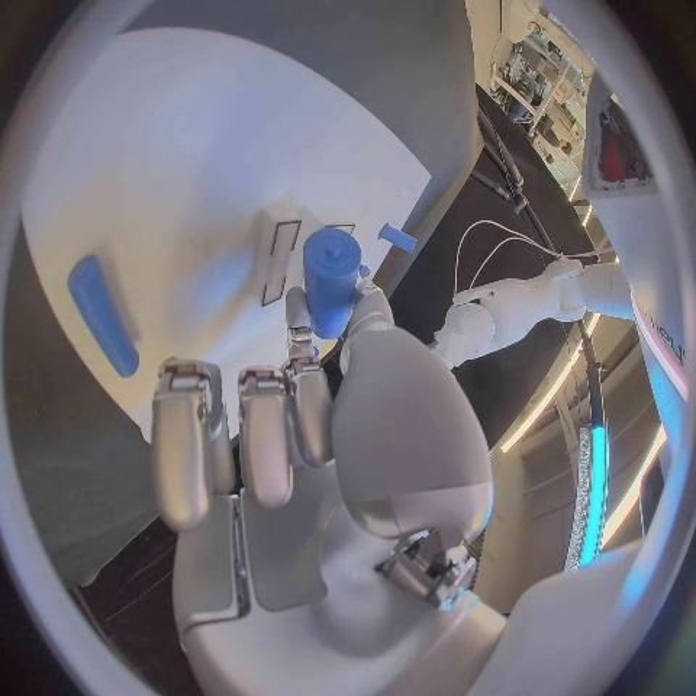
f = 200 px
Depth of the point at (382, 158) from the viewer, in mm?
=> approx. 138 millimetres
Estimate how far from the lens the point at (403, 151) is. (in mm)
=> approx. 151 millimetres
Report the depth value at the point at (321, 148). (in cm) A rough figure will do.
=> approx. 9 centimetres
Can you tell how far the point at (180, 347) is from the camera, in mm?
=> approx. 101 millimetres
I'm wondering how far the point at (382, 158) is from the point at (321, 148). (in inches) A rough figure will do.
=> approx. 3 inches
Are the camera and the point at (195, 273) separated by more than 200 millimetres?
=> no
